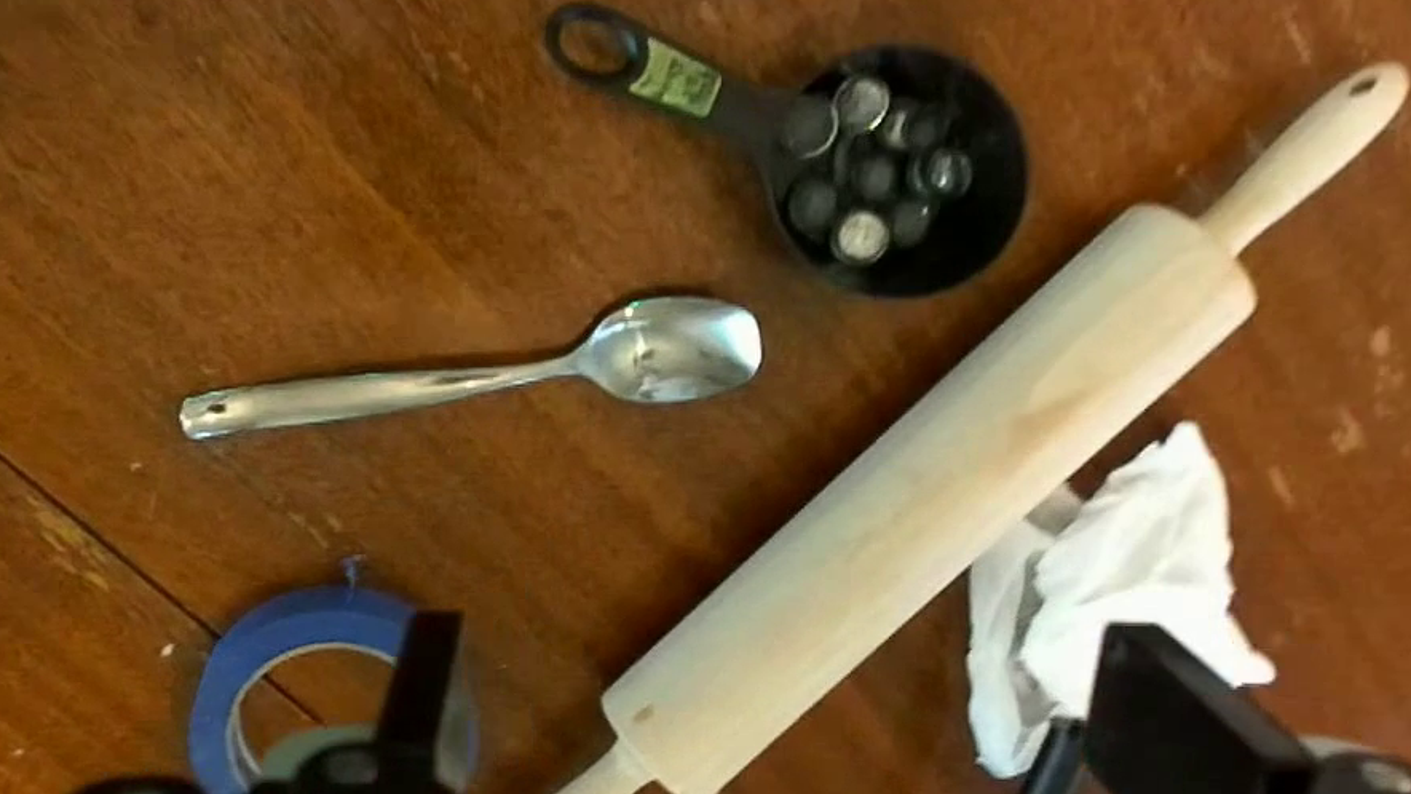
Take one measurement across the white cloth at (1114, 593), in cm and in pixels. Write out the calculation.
True span ≈ 11.1 cm
Endpoints: (968, 648), (1231, 550)
Span in pixels = √((1231 - 968)² + (648 - 550)²) = 281 px
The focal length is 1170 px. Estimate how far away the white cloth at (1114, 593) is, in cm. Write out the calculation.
Distance from the camera = focal length · true span / span in pixels = 1170 · 11.1 / 281 = 46.2 cm
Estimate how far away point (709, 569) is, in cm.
47.3
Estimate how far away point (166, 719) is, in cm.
46.0
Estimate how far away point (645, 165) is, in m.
0.416
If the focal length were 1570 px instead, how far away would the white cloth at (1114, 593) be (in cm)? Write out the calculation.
Distance from the camera = focal length · true span / span in pixels = 1570 · 11.1 / 281 = 62.0 cm
